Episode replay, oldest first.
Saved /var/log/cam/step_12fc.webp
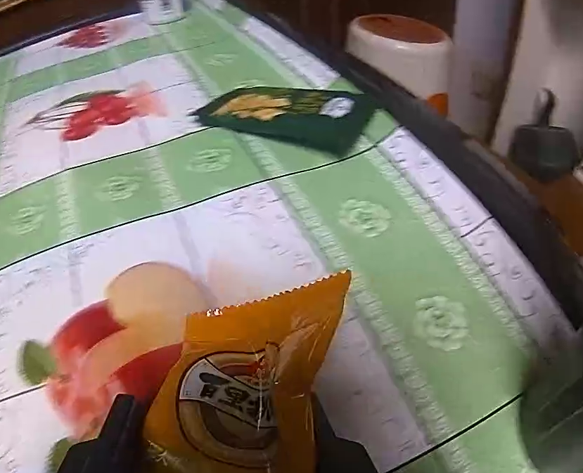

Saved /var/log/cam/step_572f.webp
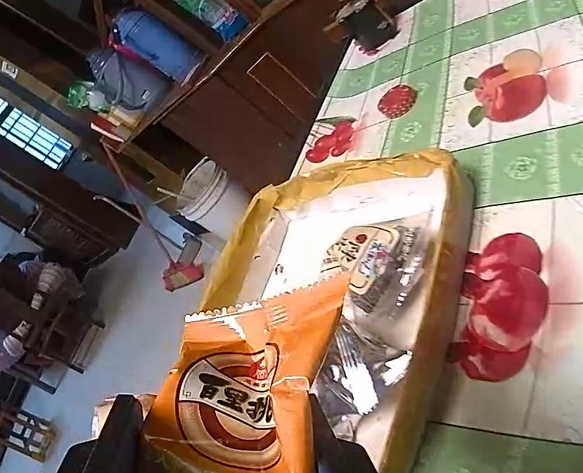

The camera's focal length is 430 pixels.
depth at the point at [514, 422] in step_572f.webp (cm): 17.2
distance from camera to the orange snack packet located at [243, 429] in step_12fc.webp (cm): 9.7
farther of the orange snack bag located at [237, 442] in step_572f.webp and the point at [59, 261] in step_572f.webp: point at [59, 261] in step_572f.webp
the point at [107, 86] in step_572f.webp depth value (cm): 159.0
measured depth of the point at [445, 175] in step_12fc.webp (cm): 19.6
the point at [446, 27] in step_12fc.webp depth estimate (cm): 127.8
